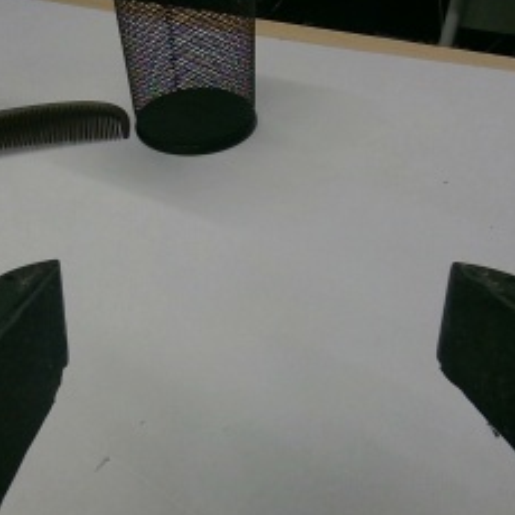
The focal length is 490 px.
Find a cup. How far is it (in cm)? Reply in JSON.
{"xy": [184, 27], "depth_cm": 25.4}
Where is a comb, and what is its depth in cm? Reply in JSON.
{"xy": [57, 124], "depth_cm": 33.0}
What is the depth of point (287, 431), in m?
0.172
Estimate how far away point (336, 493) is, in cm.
15.6
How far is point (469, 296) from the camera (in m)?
0.087
